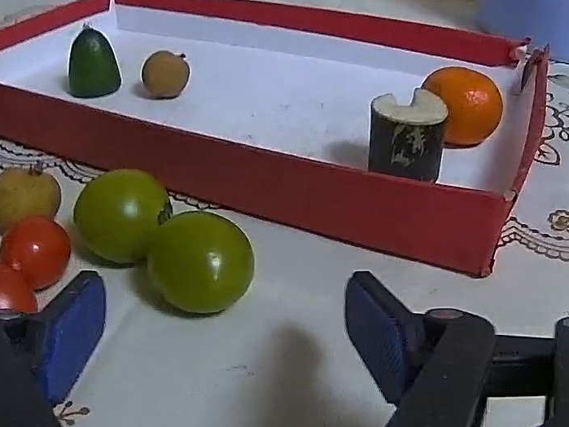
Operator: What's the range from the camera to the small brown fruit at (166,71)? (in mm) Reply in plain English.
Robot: The depth of the small brown fruit at (166,71) is 337 mm.
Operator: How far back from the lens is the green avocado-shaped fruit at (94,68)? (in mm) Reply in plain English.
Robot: The green avocado-shaped fruit at (94,68) lies at roughly 343 mm from the camera.
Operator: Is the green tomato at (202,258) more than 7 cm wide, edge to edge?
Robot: No
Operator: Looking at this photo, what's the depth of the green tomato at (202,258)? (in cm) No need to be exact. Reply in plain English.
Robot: In this image, the depth of the green tomato at (202,258) is roughly 18 cm.
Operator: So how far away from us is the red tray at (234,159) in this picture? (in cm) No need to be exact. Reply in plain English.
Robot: The z-distance from the camera to the red tray at (234,159) is 23 cm.
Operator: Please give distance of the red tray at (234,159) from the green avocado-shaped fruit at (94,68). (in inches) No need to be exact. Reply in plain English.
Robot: Taking depth into account, the red tray at (234,159) and the green avocado-shaped fruit at (94,68) are 6 in apart.
